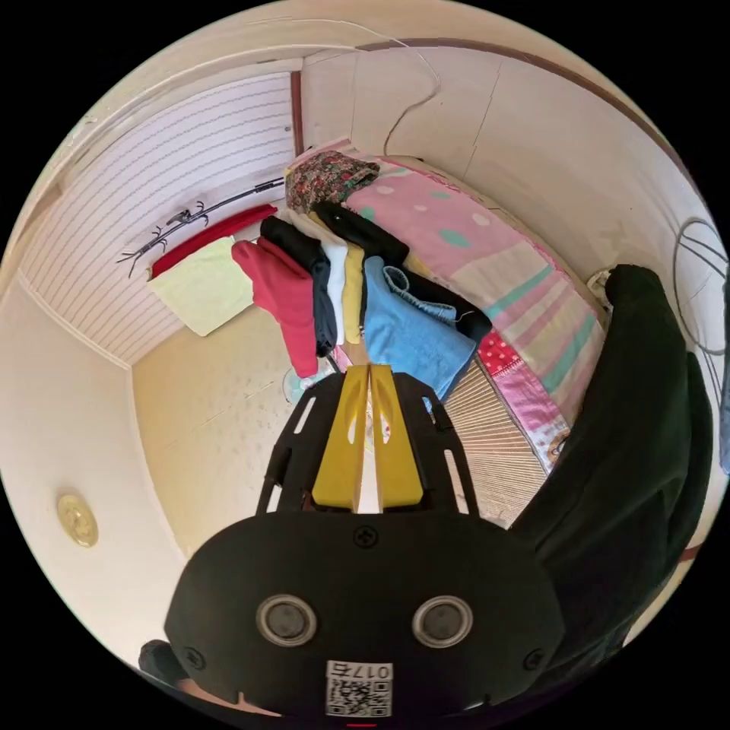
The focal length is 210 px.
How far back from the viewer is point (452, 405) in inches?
22.98

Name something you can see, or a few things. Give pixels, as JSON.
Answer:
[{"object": "mat", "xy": [494, 441]}, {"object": "pink blanket", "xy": [471, 243]}]
